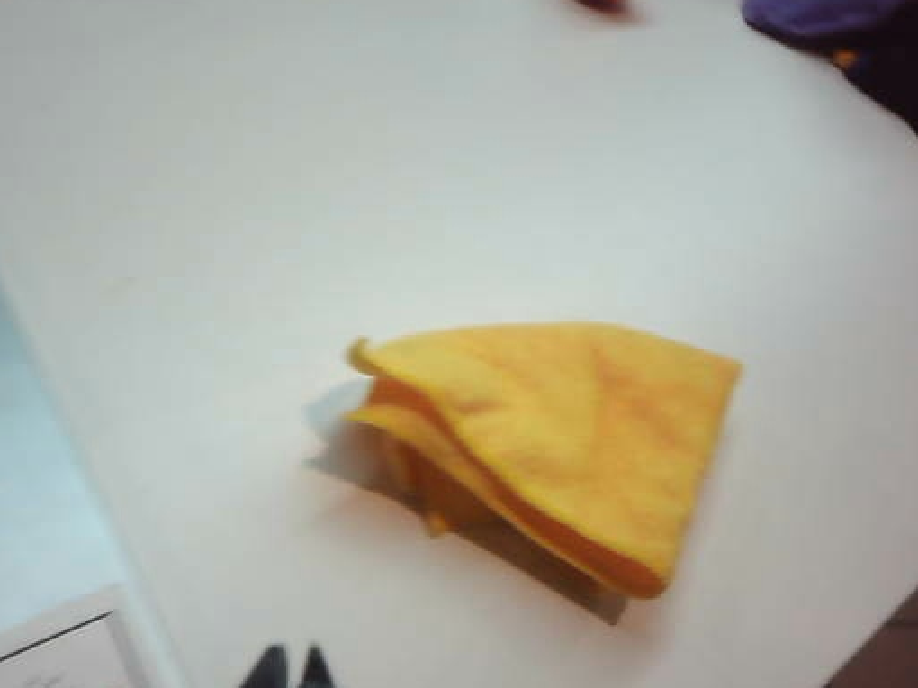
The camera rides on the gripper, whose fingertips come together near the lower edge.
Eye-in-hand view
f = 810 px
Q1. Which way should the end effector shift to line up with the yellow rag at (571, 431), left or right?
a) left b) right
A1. b

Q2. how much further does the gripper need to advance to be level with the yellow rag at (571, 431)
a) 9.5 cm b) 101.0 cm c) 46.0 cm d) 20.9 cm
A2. d

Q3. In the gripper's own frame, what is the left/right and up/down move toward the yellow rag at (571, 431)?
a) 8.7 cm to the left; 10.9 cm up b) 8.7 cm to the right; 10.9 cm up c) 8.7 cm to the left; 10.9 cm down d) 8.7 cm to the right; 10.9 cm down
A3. d

